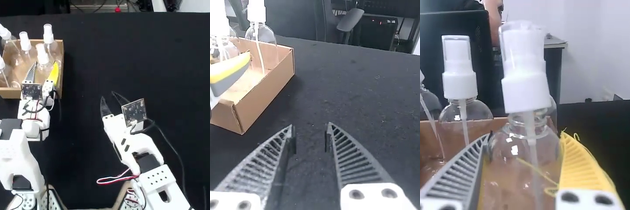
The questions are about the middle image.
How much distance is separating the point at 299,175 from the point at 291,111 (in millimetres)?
96

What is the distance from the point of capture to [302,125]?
256mm

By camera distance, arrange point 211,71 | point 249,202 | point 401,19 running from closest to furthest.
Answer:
1. point 249,202
2. point 211,71
3. point 401,19

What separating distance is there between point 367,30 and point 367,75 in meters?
0.837

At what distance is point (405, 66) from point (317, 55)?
0.163 metres

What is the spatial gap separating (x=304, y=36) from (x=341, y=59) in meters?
0.319

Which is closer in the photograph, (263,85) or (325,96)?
(263,85)

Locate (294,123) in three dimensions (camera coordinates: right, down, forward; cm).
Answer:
(-2.7, 2.4, 25.8)

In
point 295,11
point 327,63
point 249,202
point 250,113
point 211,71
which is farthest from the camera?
point 295,11

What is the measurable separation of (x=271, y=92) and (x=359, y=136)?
129mm

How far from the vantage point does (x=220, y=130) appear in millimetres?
250

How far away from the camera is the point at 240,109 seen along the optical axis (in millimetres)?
220

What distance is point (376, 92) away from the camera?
306mm

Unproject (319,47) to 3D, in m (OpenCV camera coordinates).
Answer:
(0.010, -0.120, 0.413)

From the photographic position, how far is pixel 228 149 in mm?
230

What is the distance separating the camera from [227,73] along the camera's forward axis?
197mm

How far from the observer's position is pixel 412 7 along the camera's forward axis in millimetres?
1153

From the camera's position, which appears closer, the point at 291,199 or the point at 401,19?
the point at 291,199

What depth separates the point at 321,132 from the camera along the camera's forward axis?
0.248 m

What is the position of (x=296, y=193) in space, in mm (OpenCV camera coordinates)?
(-18, 85, 193)

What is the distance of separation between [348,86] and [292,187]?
0.180 metres

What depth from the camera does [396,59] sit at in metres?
0.374

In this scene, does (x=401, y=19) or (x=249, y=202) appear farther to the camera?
(x=401, y=19)
